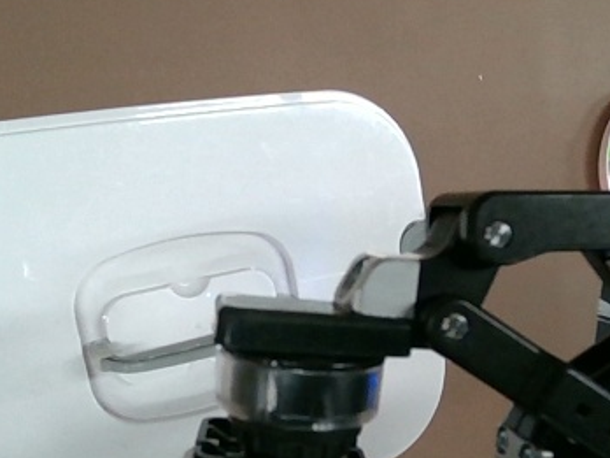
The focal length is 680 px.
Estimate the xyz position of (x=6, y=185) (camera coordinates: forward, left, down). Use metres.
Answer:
(0.338, 0.145, -0.021)

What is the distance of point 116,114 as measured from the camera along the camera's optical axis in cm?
36.4

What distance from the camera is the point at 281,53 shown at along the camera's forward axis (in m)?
0.569

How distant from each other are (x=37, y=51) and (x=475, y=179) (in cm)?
39.4

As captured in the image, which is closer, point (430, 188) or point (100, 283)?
point (100, 283)

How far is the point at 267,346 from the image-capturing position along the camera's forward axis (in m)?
0.131

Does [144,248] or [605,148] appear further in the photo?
[605,148]

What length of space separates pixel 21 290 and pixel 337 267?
0.178m

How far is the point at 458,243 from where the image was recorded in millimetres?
135

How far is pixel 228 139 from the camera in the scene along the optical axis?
388 mm

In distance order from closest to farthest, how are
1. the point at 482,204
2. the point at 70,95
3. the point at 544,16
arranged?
1. the point at 482,204
2. the point at 70,95
3. the point at 544,16

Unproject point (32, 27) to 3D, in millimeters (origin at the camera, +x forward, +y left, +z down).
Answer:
(489, 188, -138)

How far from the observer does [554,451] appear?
130mm

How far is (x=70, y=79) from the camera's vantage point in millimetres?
499

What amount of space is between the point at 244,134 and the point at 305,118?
40mm

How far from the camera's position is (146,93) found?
52.2cm

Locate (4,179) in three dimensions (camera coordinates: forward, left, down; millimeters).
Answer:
(337, 146, -23)

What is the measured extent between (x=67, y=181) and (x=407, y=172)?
205 mm

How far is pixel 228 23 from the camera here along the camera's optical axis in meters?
0.551

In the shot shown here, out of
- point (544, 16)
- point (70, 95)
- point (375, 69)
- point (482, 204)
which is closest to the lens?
point (482, 204)

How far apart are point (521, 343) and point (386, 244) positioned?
302mm

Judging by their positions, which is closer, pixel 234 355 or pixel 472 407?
pixel 234 355

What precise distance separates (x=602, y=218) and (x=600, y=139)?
649mm
